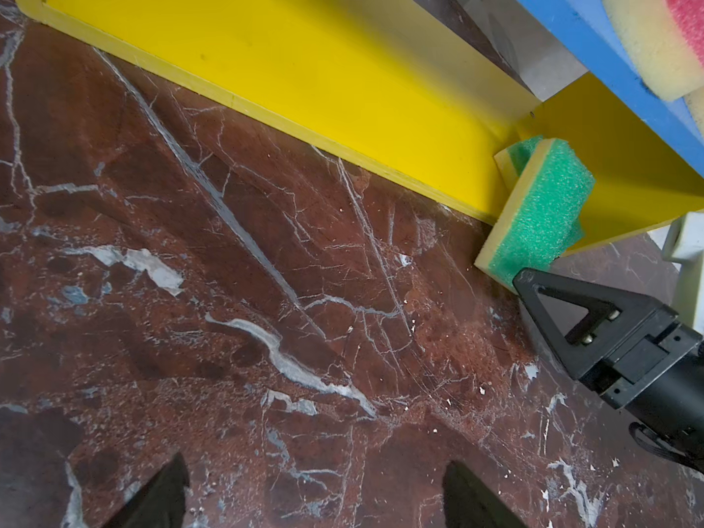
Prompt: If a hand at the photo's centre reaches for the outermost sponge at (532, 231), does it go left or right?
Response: right

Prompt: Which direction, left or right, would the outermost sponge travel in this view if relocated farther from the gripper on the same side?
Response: right

